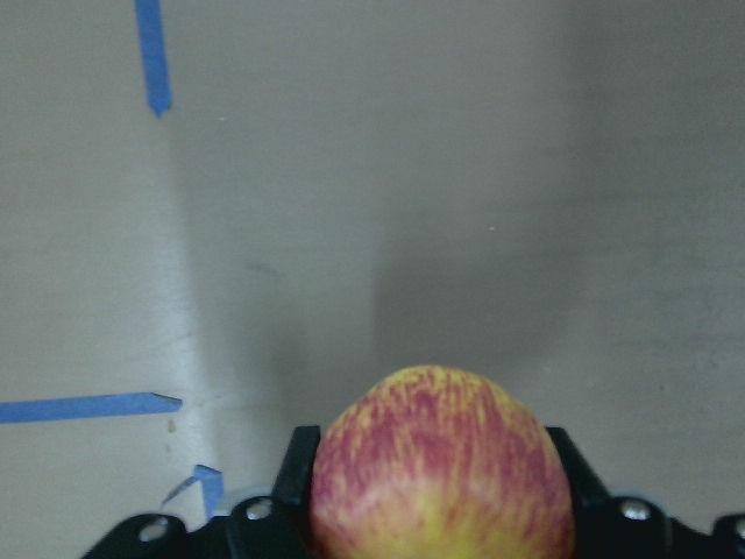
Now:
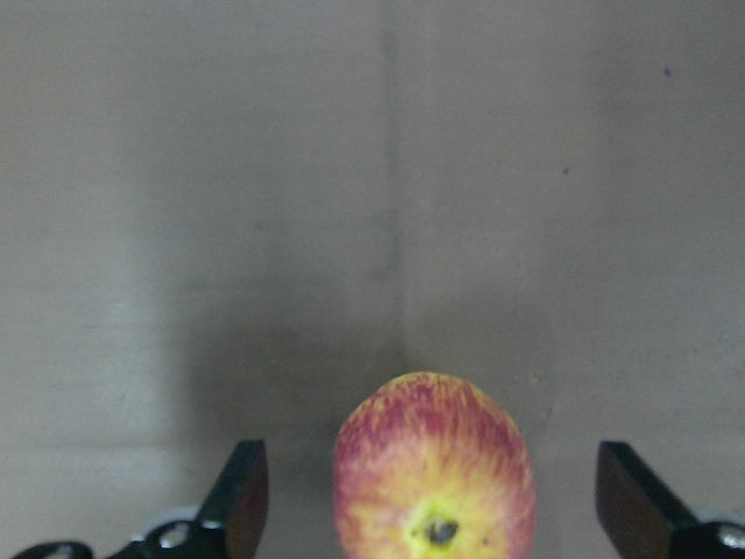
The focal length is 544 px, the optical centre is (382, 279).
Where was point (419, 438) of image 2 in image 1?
moved
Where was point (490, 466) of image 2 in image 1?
moved
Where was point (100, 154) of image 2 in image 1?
[500, 78]
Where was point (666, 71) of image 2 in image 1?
out of view
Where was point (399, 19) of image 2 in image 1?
out of view
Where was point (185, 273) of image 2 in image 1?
[572, 186]
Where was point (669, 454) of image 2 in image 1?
out of view
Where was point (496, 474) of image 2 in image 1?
moved
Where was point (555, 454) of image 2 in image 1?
out of view
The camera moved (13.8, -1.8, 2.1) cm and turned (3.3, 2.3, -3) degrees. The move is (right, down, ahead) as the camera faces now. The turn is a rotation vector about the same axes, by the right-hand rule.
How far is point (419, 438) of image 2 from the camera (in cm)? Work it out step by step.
Same point in image 1: it moved, so can't triangulate
Estimated depth ~ 15.0 cm
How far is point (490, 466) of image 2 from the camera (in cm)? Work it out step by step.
Same point in image 1: it moved, so can't triangulate
Estimated depth ~ 14.9 cm
